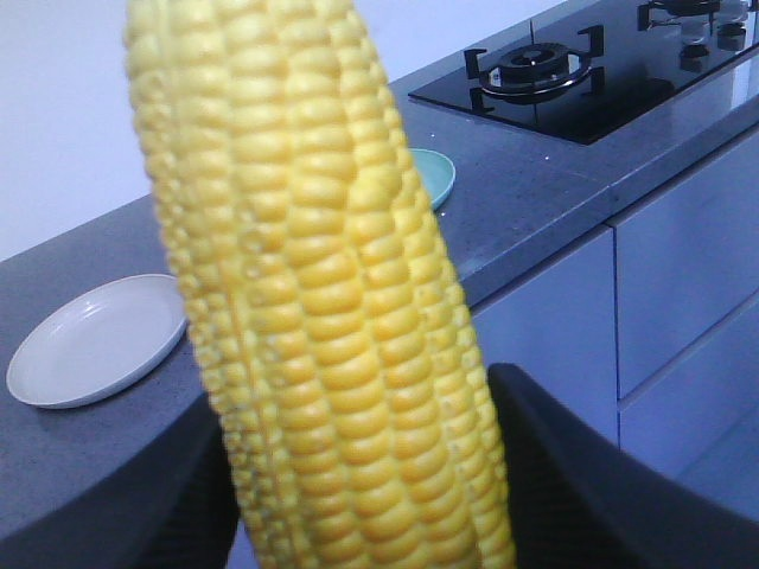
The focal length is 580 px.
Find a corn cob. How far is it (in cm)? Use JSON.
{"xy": [333, 338], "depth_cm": 8.3}
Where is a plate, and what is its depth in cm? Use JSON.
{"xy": [101, 343], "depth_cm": 67.5}
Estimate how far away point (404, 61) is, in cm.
120.9
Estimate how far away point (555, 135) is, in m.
0.833
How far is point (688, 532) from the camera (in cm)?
6.3
